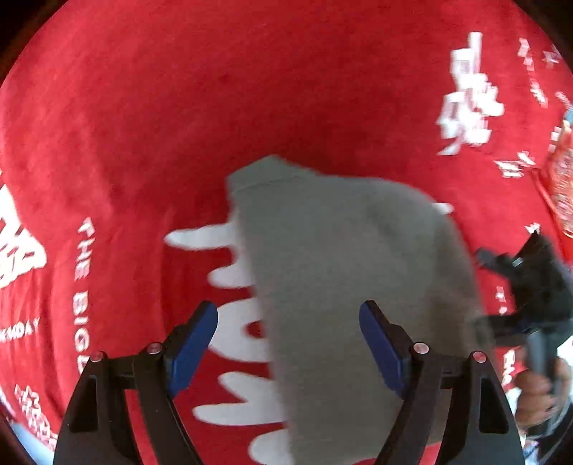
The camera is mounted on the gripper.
Operator: When you look at this photo, can you tell me which of the two, the spot at pixel column 263, row 371 or the spot at pixel column 271, row 140, is positioned farther away from the camera that took it? Reply in plain English.
Robot: The spot at pixel column 271, row 140, I'd say.
Operator: Distance from camera to the spot at pixel column 166, row 191 minus distance to the spot at pixel column 128, row 118: what is it? Reply in plain English.
Robot: Roughly 3.0 inches.
Operator: What is the distance between the camera and the spot at pixel column 442, row 187? Reply in plain English.
Robot: Maybe 10.0 inches.
